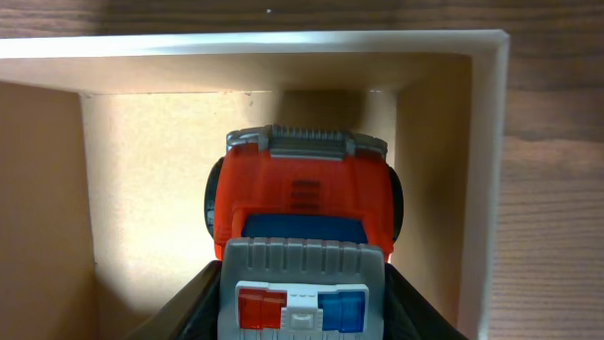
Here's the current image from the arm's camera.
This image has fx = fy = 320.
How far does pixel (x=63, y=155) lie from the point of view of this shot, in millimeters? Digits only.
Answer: 169
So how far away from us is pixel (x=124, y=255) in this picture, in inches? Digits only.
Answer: 8
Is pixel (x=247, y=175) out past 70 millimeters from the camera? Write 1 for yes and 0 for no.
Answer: 1
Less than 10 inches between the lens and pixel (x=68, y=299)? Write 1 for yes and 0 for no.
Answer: 1
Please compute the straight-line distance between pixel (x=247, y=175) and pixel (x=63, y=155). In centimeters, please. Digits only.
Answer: 14
